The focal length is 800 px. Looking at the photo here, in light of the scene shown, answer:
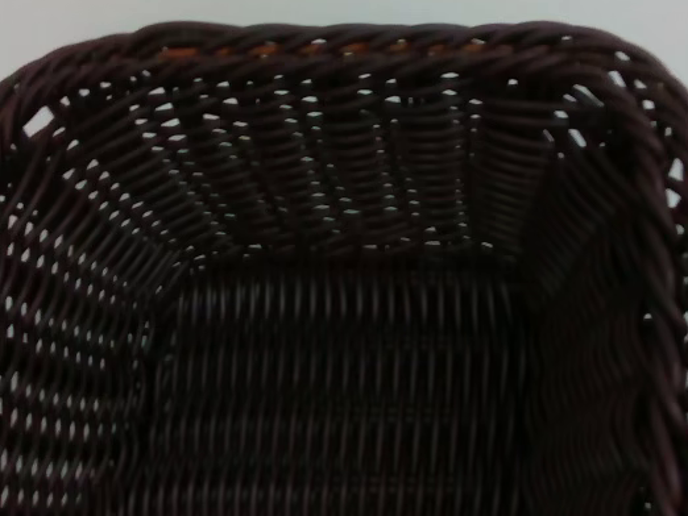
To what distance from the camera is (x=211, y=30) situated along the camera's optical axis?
0.234 m

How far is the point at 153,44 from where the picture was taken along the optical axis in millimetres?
238

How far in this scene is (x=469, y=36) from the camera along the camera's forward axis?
21.5 cm

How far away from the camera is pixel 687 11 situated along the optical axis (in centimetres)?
32.2

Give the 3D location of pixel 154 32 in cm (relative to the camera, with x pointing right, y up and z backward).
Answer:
(-5.5, 6.6, -23.6)

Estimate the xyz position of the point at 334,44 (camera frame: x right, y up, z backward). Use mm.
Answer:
(-3, 60, -225)

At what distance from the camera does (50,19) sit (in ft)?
1.330

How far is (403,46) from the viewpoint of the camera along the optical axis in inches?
8.70

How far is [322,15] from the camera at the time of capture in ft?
1.207

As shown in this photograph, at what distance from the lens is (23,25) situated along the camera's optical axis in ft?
1.341

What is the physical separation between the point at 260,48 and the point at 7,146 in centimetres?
8.2

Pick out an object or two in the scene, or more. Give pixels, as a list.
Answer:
- basket [343, 374]
